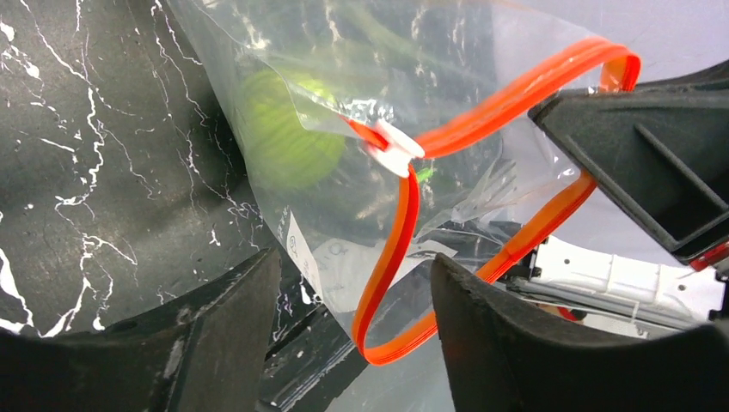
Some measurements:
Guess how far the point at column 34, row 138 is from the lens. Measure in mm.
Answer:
224 millimetres
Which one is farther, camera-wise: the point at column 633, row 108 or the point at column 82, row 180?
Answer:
the point at column 82, row 180
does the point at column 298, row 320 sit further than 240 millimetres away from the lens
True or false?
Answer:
true
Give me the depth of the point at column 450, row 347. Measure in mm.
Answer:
114 millimetres
